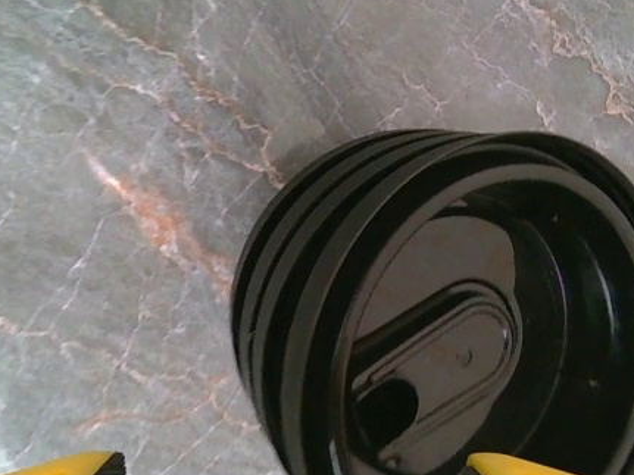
[request] the depth at the surface at x=297, y=118? I need it in millimeters.
[reply] 153 mm
[request] Give the 3D distance separating the surface at x=333, y=286 and the surface at x=628, y=237. I need it in millimeters.
[reply] 73 mm
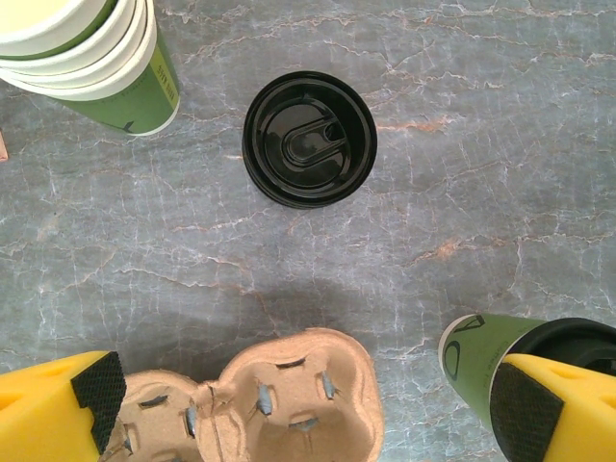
[request] the depth at the surface at x=269, y=270? I need it in millimeters.
[reply] 290 mm
[request] Give the 3D distance separating the surface at x=533, y=292 and the surface at x=385, y=179. I need it in millimeters.
[reply] 152 mm
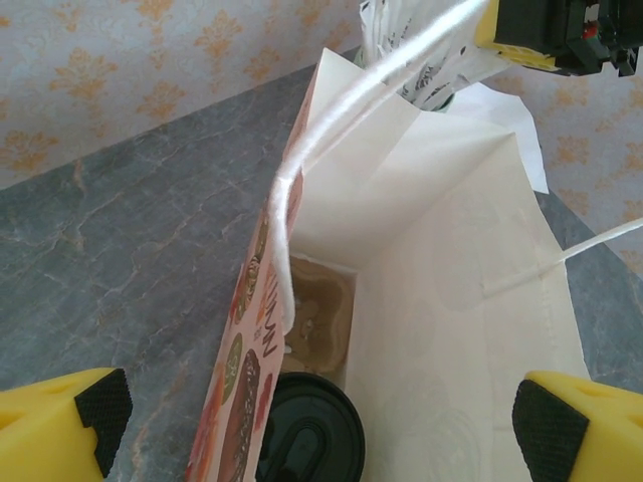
[request] the depth at the surface at x=551, y=423? I need it in millimeters.
[reply] 81 mm
[request] Give the 3D distance separating the surface at x=551, y=423 and the surface at x=40, y=272. I need it in millimeters.
[reply] 405 mm
